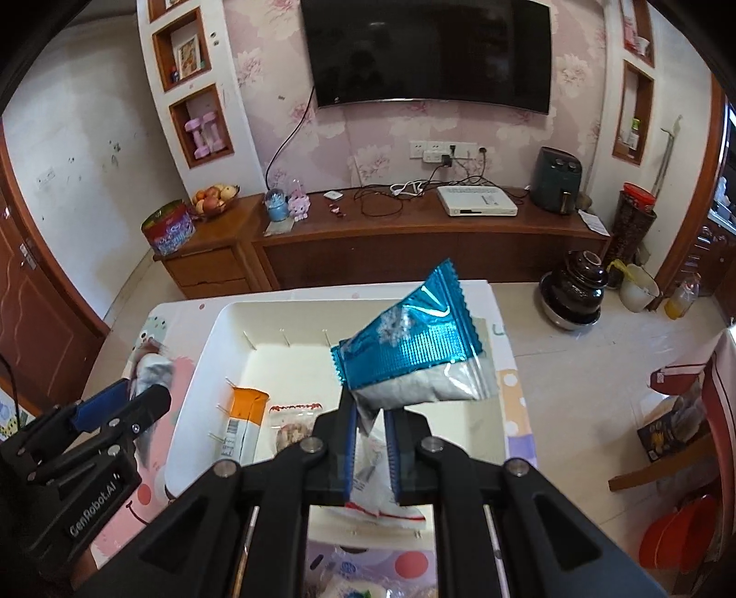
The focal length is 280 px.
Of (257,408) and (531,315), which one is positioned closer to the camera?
(257,408)

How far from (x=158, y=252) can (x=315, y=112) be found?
3.074 feet

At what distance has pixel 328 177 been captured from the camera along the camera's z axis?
128.6cm

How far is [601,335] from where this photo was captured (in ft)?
3.40

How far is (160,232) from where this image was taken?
0.88 meters

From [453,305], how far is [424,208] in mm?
1170

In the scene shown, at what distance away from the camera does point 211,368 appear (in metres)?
0.29

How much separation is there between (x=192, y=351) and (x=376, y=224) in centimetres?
88.0

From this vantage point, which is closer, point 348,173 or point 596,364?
point 596,364

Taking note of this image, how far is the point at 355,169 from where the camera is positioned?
1.25m

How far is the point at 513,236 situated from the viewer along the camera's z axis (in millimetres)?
1064

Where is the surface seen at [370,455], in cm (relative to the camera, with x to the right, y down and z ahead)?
(0.2, 12.1, 22.4)

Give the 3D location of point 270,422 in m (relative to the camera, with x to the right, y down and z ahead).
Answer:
(-0.119, 0.128, 0.308)

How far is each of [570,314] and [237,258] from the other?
1.45 meters

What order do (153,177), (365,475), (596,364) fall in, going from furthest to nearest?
(153,177)
(596,364)
(365,475)

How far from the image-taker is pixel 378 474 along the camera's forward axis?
203 mm

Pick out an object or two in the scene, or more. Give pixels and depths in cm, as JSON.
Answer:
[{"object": "dark pot", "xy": [575, 295], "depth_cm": 96.5}, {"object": "blue foil packet", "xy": [412, 345], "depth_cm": 8.9}, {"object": "wooden TV cabinet", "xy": [414, 235], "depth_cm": 109.2}, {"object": "box", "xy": [203, 368], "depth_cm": 27.3}]

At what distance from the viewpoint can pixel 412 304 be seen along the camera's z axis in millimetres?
91
